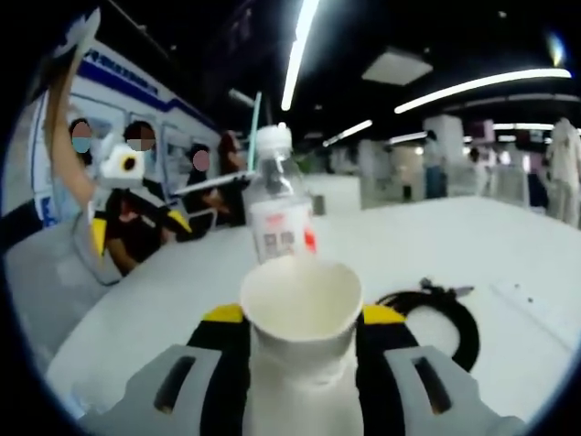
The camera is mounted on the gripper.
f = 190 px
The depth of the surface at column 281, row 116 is 16.0 ft.
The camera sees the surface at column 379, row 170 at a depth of 14.7 ft.
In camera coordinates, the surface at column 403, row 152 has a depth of 13.2 ft.
